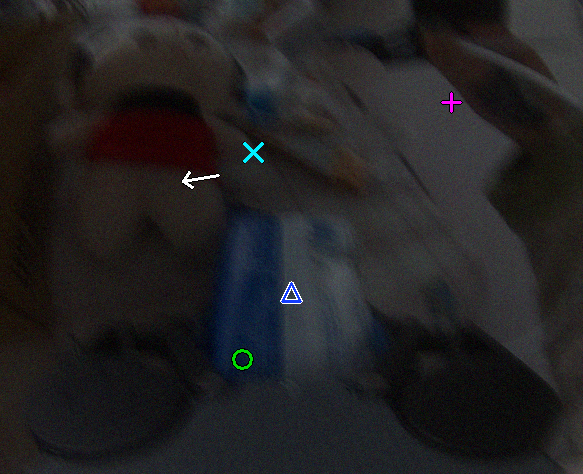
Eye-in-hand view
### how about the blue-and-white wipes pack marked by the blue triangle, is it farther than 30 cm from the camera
no

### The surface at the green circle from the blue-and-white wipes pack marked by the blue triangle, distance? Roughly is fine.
~4 cm

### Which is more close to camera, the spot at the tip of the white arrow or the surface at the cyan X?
the spot at the tip of the white arrow

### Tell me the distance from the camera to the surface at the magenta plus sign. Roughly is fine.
~46 cm

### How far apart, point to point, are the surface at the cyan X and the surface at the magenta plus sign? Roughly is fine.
~47 cm

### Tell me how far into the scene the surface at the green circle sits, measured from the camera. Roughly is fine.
~9 cm

